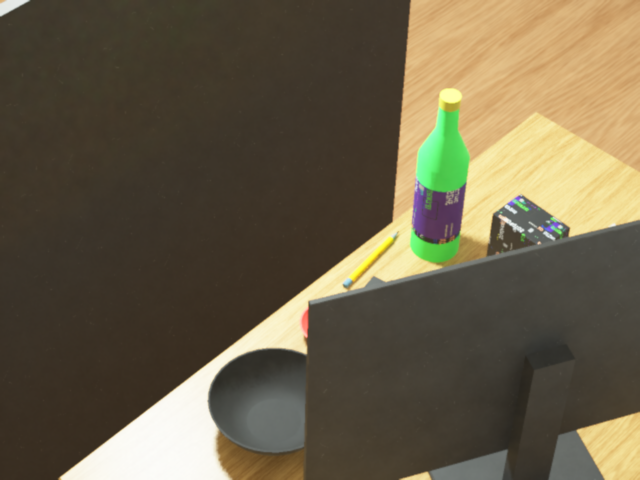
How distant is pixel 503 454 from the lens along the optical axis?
6.771 feet

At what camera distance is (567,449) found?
2.072 meters

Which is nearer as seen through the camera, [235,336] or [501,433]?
[501,433]

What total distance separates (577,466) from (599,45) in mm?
2163

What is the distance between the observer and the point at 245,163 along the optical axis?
8.335 ft

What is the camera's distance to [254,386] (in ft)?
6.995

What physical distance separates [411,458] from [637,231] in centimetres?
41.4

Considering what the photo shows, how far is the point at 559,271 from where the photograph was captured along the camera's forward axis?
1.744 metres

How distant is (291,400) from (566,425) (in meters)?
0.389

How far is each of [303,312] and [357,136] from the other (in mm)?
636

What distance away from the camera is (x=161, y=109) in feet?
7.506

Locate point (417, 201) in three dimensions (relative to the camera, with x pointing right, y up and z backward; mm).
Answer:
(145, 57, -2262)

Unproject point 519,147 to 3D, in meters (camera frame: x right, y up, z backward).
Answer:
(0.330, 0.153, -2.513)

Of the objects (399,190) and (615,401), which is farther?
(399,190)

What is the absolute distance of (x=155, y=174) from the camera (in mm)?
2363

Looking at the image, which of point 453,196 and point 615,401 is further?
point 453,196

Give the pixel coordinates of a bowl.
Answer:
[261, 400]

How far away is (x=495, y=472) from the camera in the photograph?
2.043 meters
